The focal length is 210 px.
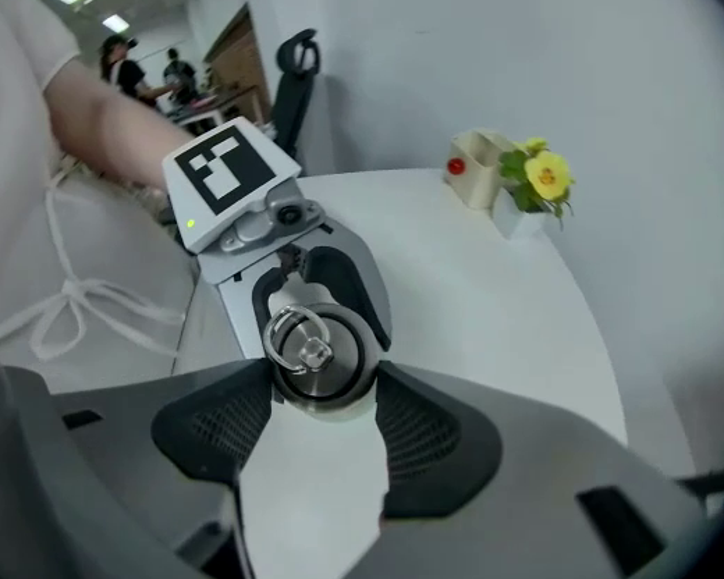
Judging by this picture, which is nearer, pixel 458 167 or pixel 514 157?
pixel 514 157

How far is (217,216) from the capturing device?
0.316ft

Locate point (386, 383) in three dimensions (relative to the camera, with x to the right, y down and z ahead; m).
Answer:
(0.012, 0.043, 0.095)

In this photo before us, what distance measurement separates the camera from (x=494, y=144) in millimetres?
299

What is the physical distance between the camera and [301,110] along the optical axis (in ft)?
1.523

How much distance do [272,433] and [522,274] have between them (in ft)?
1.273

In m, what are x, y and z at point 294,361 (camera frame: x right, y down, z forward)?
(-0.031, 0.035, 0.095)

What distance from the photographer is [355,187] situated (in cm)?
38.7

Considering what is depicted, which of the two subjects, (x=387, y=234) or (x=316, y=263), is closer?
(x=316, y=263)

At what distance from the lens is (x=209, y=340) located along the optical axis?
235 mm

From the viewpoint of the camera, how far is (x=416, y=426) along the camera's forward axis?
7.4cm

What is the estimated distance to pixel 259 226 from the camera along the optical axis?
121 millimetres

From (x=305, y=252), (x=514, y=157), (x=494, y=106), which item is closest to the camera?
(x=305, y=252)

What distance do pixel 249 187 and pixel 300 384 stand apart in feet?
0.367

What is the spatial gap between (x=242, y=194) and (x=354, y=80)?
99.4 cm

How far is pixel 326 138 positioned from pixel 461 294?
1.131 metres

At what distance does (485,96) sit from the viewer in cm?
38.7
